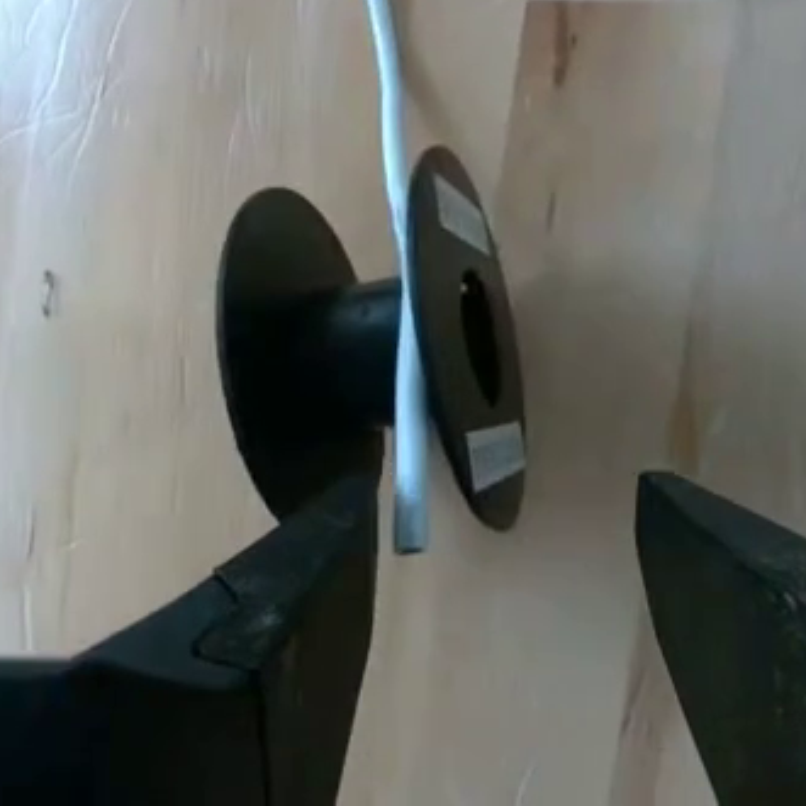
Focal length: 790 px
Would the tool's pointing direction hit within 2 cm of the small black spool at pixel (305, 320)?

No.

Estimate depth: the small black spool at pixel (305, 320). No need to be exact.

Maybe 14 cm.

